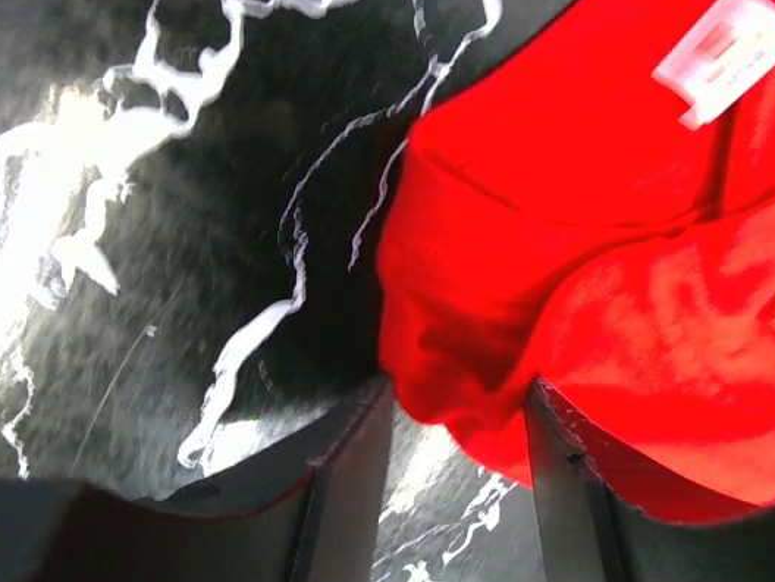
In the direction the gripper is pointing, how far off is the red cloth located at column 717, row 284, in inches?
1.2 inches
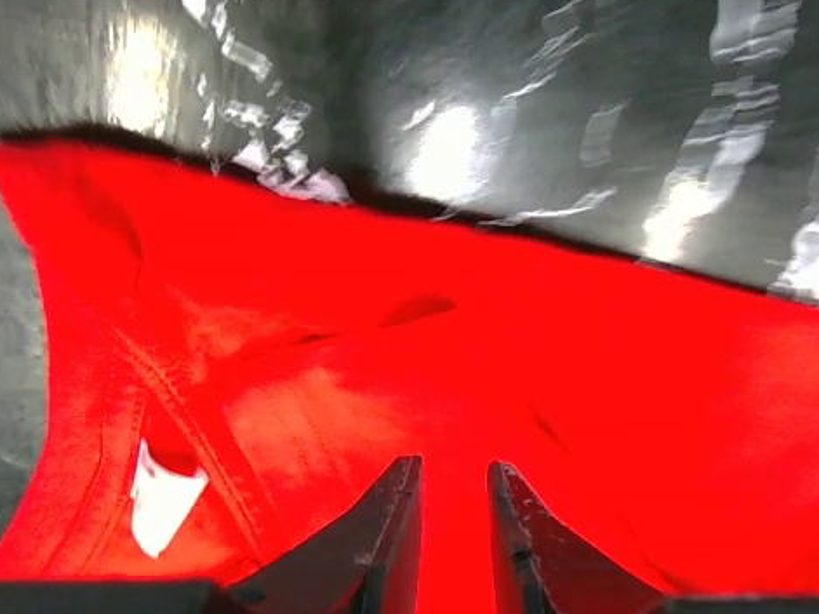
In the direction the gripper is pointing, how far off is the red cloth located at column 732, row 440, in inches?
2.3 inches
